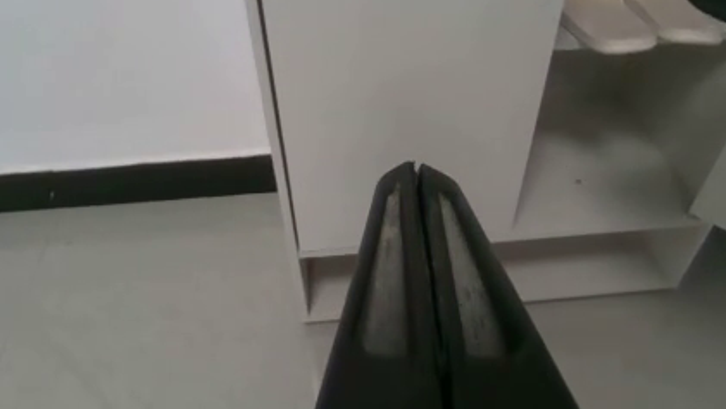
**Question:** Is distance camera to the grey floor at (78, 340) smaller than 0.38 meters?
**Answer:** no

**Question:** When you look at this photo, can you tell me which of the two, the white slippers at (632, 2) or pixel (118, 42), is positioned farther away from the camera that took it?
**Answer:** pixel (118, 42)

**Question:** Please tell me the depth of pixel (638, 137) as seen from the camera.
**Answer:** 0.814 meters

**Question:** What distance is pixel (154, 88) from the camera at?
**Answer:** 0.820 meters

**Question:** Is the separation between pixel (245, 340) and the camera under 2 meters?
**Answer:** yes

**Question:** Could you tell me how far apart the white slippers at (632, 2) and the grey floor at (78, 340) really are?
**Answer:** 0.808 meters

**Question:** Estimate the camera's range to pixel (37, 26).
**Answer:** 0.744 meters

